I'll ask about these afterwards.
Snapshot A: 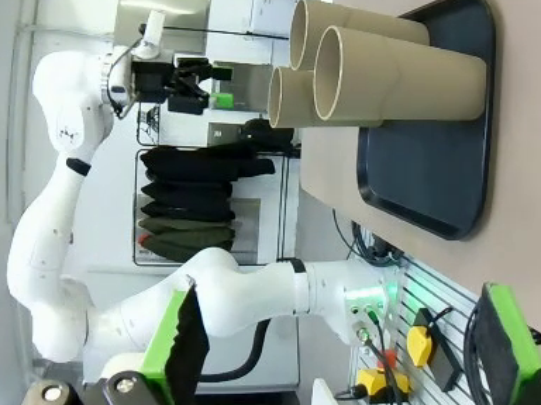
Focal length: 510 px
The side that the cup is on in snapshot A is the right.
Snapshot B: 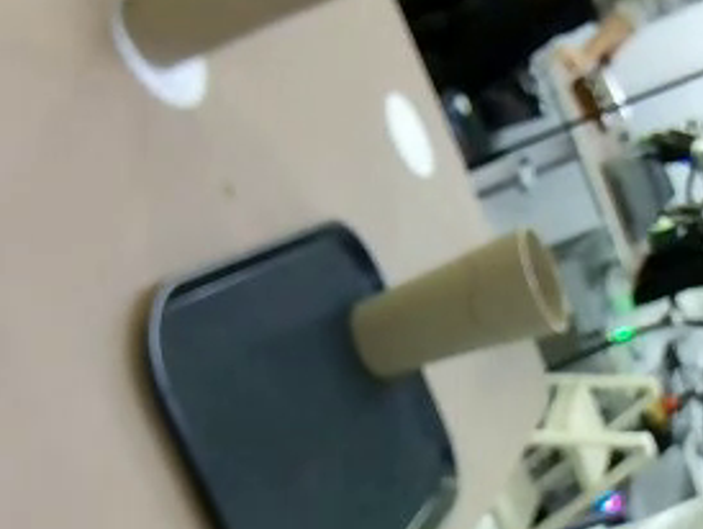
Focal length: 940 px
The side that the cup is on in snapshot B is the right.
